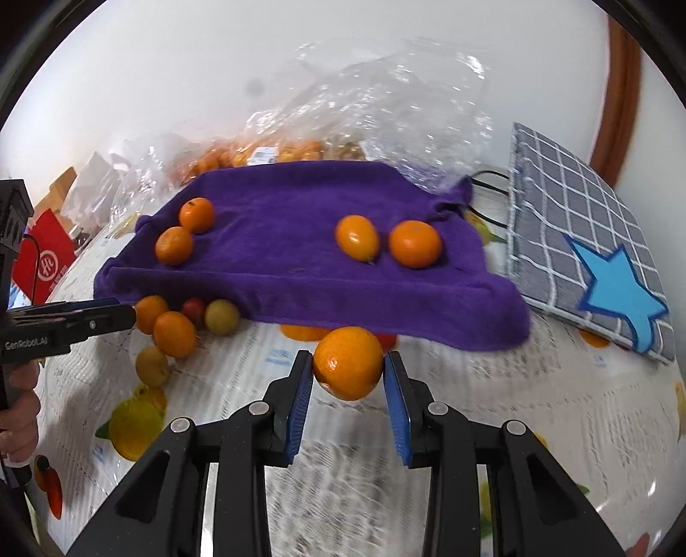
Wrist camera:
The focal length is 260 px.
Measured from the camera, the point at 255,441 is 2.4 in away.
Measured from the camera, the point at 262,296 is 6.4 in away.
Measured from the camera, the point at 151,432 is 4.6 in away.
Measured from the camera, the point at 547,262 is 7.2 in away.
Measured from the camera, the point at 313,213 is 10.5 in away.
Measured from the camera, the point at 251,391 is 5.7 in away.
